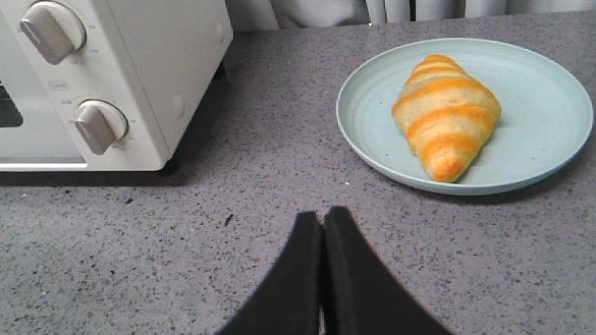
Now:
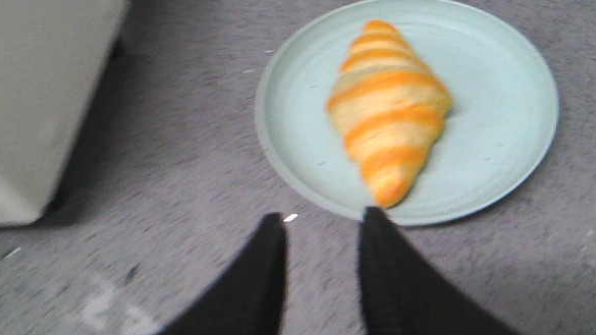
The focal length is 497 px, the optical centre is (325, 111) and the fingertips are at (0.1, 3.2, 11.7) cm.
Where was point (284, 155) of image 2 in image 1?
[356, 144]
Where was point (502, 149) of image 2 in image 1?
[546, 152]
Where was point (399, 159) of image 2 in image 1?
[454, 143]
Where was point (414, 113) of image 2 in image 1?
[468, 111]
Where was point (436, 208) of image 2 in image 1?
[486, 186]
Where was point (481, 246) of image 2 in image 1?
[526, 220]
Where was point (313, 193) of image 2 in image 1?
[381, 166]
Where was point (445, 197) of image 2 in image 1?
[494, 181]
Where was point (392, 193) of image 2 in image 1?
[448, 169]
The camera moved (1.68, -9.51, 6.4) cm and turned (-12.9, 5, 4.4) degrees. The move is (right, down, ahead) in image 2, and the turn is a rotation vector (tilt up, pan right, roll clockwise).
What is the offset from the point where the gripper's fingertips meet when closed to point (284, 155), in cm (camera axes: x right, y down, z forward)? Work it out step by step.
Match in image 1: (356, 144)
Lens distortion: small
Without the rotation = (356, 144) rotated by (12.9, -5, -4.4) degrees = (311, 31)
Parallax in y = 31 - 155 = -124 px
Pixels from centre = 31 - 111 = -80 px
Depth = (focal length * move down - pixels from centre * move ahead) / parallax = (497 * (-9.51) - (-80) * 6.4) / (-124) = (-4726.47 - (-512)) / (-124) = -4214.47 / (-124) = 34.0 cm
Right of the camera = (x - centre x) * depth / focal length = (284 - 325) * 34.0 / 497 = -2.8 cm
Down from the camera = (y - centre y) * depth / focal length = (155 - 111) * 34.0 / 497 = 3.0 cm
Offset = (right, down, depth) - fingertips = (-2.8, 3.0, 34.0) - (0.1, 3.2, 11.7) = (-2.9, -0.2, 22.3) cm
Between the fingers? no
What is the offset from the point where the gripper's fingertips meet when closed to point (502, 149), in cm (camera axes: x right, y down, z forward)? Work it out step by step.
Match in image 1: (546, 152)
Lens distortion: small
Without the rotation = (546, 152) rotated by (12.9, -5, -4.4) degrees = (496, 25)
Parallax in y = 25 - 149 = -124 px
Pixels from centre = 25 - 111 = -86 px
Depth = (focal length * move down - pixels from centre * move ahead) / parallax = (497 * (-9.51) - (-86) * 6.4) / (-124) = (-4726.47 - (-550.4)) / (-124) = -4176.07 / (-124) = 33.7 cm
Right of the camera = (x - centre x) * depth / focal length = (502 - 325) * 33.7 / 497 = 12.0 cm
Down from the camera = (y - centre y) * depth / focal length = (149 - 111) * 33.7 / 497 = 2.6 cm
Offset = (right, down, depth) - fingertips = (12.0, 2.6, 33.7) - (0.1, 3.2, 11.7) = (11.9, -0.6, 22.0) cm
Between the fingers? no
